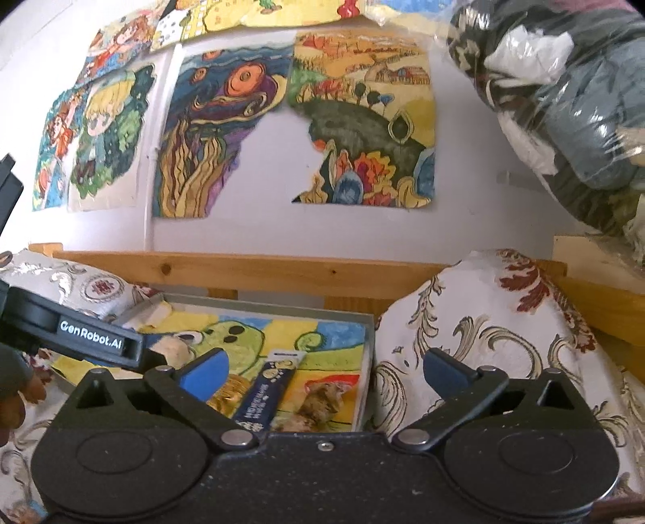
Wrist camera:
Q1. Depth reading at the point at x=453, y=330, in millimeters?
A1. 257 mm

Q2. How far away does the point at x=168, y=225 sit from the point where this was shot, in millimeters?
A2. 514 mm

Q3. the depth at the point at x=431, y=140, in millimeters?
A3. 454 mm

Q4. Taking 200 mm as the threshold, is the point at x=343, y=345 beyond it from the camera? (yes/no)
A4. Yes

